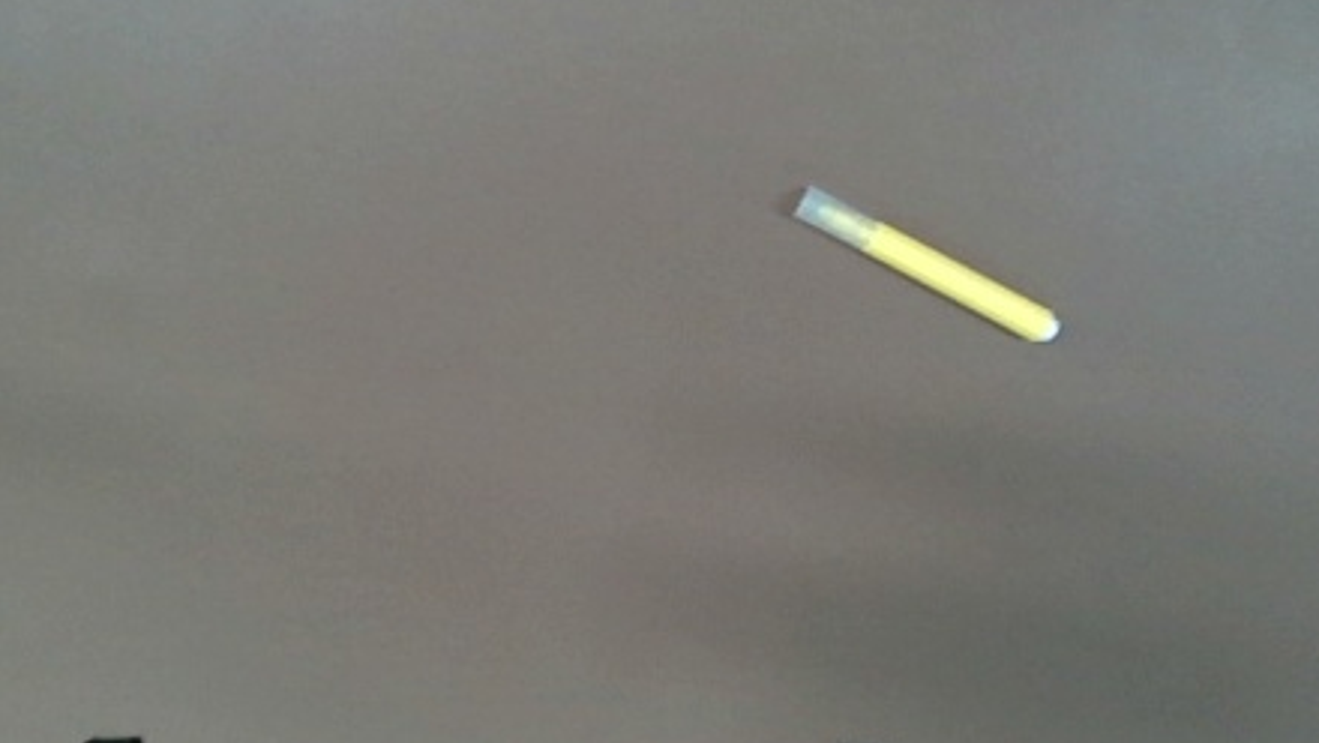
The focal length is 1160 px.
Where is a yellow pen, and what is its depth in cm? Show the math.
Position in the image: (930, 262)
Opposite edges: (799, 198), (1055, 335)
Span in pixels = sqrt((1055 - 799)^2 + (335 - 198)^2) = 290 px
Actual span ≈ 13.5 cm
Depth = focal length * actual span / span in pixels = 1160 * 13.5 / 290 = 54.0 cm
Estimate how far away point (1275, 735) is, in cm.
57.5
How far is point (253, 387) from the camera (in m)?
0.56
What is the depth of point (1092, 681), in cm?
57.4
